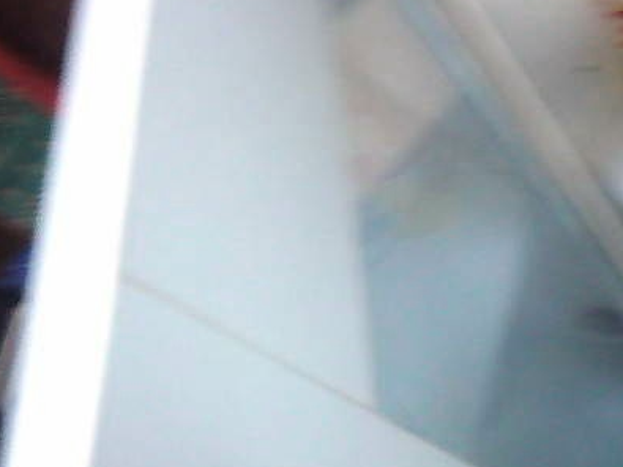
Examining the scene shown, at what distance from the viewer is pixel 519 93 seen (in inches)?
19.51

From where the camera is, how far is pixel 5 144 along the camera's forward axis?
1657 mm

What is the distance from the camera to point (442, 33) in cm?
44.6

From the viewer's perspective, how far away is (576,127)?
53.5 centimetres

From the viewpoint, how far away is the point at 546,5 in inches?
18.18

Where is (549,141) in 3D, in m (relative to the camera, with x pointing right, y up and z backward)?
(0.179, 0.070, -0.533)

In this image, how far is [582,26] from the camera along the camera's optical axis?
1.588ft

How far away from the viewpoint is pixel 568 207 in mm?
586

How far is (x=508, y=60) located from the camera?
1.562 feet

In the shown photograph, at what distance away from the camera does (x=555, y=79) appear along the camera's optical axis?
50.2cm
